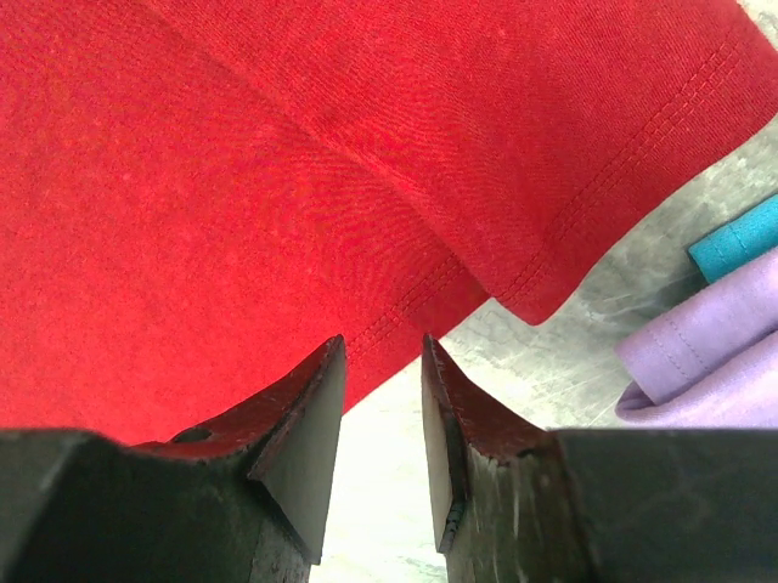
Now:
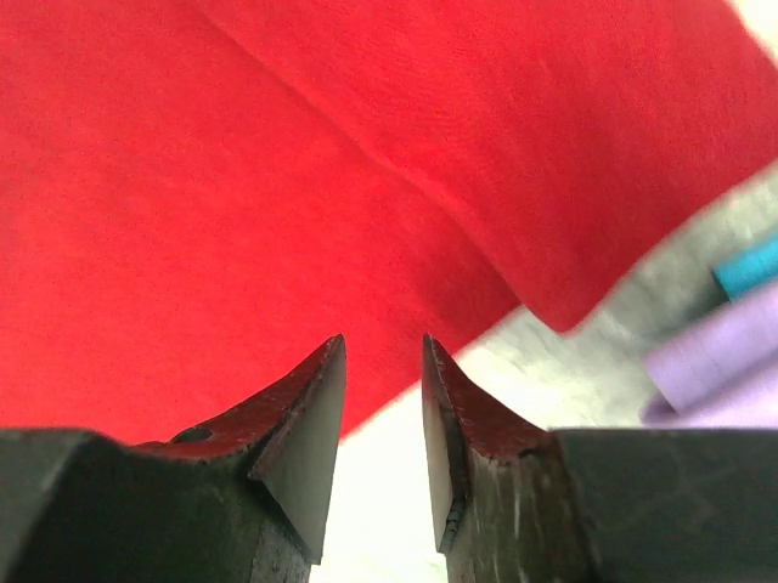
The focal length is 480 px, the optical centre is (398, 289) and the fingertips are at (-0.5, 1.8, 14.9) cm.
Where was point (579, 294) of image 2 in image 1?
[549, 281]
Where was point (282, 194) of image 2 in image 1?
[220, 182]
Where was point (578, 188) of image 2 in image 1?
[544, 170]
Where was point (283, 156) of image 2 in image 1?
[217, 138]
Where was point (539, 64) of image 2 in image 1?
[499, 34]
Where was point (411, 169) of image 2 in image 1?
[359, 149]
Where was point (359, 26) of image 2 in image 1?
out of view
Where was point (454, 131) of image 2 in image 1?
[404, 109]
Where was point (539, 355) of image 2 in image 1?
[509, 345]
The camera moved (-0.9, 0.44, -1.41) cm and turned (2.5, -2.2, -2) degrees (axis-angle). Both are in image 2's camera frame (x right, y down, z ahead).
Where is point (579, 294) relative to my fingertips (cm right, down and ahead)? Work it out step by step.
Same point in image 1: (549, 281)
Lens distortion: small
With the camera's turn undone = (549, 281) rotated by (-2.5, 2.2, 2) degrees = (569, 308)
Parallax in y = 308 - 294 = 14 px
Pixels from centre = 308 - 289 = 19 px
Depth = (focal length * move down - pixels from centre * move ahead) / parallax = (480 * 0.44 - 19 * (-1.41)) / 14 = (211.2 - (-26.79)) / 14 = 237.99 / 14 = 17.0 cm
Right of the camera = (x - centre x) * depth / focal length = (579 - 398) * 17.0 / 480 = 6.4 cm
Down from the camera = (y - centre y) * depth / focal length = (294 - 289) * 17.0 / 480 = 0.2 cm
From the fingertips = (right, down, depth) - fingertips = (6.4, 0.2, 17.0) - (-0.5, 1.8, 14.9) = (6.9, -1.6, 2.1) cm
If I closed now, would that point be between the fingertips? no
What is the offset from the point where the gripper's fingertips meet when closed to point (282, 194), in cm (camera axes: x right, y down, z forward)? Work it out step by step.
Same point in image 1: (220, 182)
Lens distortion: small
With the camera's turn undone = (220, 182) rotated by (-2.5, 2.2, 2) degrees = (246, 199)
Parallax in x = 246 - 282 = -36 px
Pixels from centre = 246 - 398 = -152 px
Depth = (focal length * move right - pixels from centre * move ahead) / parallax = (480 * (-0.9) - (-152) * (-1.41)) / (-36) = (-432 - 214.32) / (-36) = -646.32 / (-36) = 18.0 cm
Right of the camera = (x - centre x) * depth / focal length = (282 - 398) * 18.0 / 480 = -4.3 cm
Down from the camera = (y - centre y) * depth / focal length = (194 - 289) * 18.0 / 480 = -3.6 cm
From the fingertips = (right, down, depth) - fingertips = (-4.3, -3.6, 18.0) - (-0.5, 1.8, 14.9) = (-3.8, -5.4, 3.1) cm
If I closed now, would that point be between the fingertips? no
